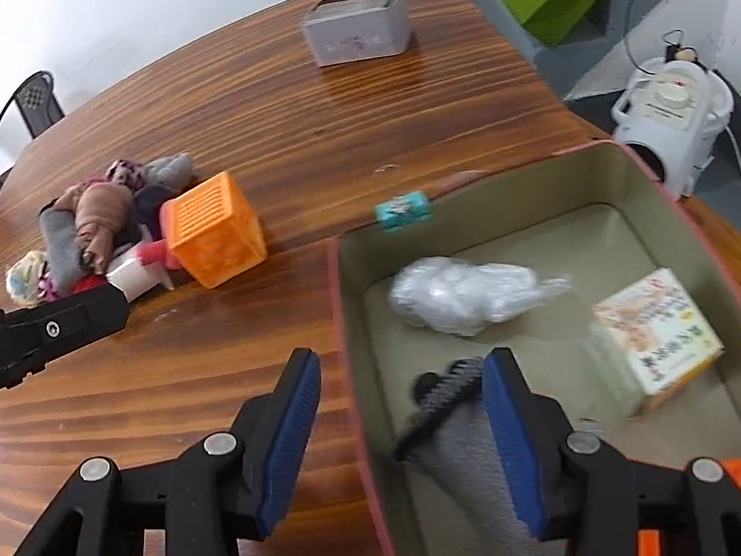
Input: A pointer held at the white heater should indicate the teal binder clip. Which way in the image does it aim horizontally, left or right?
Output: Left
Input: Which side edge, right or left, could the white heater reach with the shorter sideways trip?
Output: Right
